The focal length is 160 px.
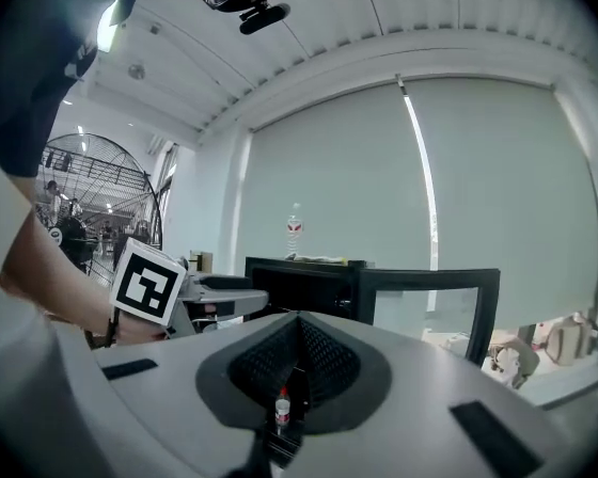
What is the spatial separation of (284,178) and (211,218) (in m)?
0.997

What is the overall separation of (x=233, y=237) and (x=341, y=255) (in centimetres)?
124.4

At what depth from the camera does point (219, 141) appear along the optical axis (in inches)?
78.76

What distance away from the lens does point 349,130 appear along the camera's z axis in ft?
3.865

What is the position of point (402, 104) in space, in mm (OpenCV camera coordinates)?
(850, -1110, 934)

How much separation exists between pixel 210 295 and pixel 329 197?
1180mm

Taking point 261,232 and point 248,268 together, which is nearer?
point 248,268

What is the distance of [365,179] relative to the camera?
108.5cm

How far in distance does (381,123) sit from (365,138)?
0.629 feet

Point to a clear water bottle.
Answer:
(294, 233)

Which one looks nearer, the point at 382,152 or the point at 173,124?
the point at 382,152

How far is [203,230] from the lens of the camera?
1835 millimetres

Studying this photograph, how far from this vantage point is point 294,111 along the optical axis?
1.551 metres

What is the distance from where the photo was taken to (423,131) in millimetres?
856

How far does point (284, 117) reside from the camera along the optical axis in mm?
1629

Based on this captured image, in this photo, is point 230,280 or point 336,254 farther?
point 336,254

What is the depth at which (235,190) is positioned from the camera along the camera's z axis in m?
1.793

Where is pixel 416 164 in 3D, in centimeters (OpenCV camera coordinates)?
(81.2, -50.8, 89.1)
